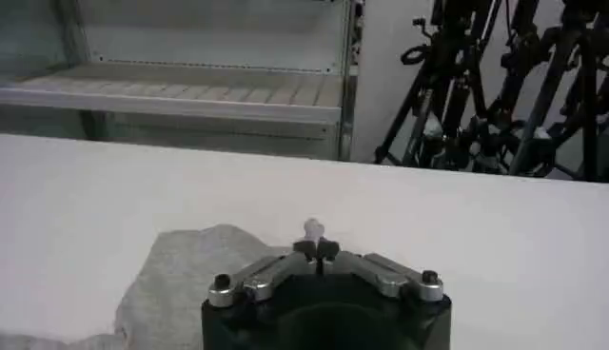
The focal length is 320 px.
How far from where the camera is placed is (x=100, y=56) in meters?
1.05

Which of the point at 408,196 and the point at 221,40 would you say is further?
the point at 221,40

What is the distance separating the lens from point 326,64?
37.07 inches

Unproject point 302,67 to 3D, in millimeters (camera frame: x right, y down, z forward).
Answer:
(-18, -330, 913)

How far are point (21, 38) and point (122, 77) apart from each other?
1.277 ft

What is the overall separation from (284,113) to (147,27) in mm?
706

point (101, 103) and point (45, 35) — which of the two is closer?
point (101, 103)

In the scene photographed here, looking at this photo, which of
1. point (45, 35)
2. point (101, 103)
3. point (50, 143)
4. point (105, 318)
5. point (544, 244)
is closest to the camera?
point (105, 318)

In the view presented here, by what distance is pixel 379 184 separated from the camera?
10.78 inches

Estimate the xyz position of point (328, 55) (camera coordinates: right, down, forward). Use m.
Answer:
(0.064, -0.393, 0.985)

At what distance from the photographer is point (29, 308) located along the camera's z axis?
163mm

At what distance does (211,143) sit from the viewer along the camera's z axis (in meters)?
1.16

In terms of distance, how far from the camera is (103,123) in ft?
3.86

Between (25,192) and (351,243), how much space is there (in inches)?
10.21

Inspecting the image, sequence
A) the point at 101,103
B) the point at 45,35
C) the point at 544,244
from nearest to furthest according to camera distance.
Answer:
the point at 544,244 < the point at 101,103 < the point at 45,35

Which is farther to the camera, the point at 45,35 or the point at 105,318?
the point at 45,35

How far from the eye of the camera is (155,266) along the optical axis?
0.617 feet

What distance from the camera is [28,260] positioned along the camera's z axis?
19.0 centimetres

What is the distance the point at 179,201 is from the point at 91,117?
117.4cm

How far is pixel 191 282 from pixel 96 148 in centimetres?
22.0

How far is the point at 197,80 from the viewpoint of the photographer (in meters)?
0.76

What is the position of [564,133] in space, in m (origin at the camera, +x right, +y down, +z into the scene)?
(0.715, -0.132, 0.869)

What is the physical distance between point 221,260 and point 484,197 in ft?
0.71
